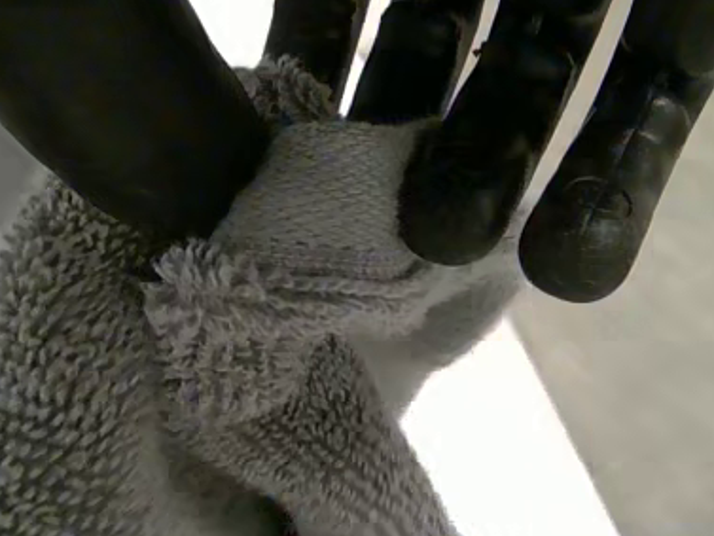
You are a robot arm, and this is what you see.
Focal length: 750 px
(1) Check if the point at 487,364 is closer to camera than the point at 480,480. (yes/no)
Solution: no
(2) Quick one: depth of the point at 559,491? A rough figure will do. Spell it out.
Solution: four hundred forty millimetres
(3) Can you measure the point at 480,480 to the point at 559,491? A rough figure will do. Spell it out.
Solution: seventy-three millimetres
(4) How far into the scene is the point at 692,214, counting from the camera? A rough figure will do. Spell it out.
Solution: five hundred ninety-eight millimetres
(5) Compute the norm of the vector from the point at 487,364 to the point at 696,521. A rough figure will do. Spell it out.
Solution: two hundred thirty-two millimetres
(6) Is the point at 696,521 less than 1000 millimetres out from the lens? (yes/no)
Solution: yes
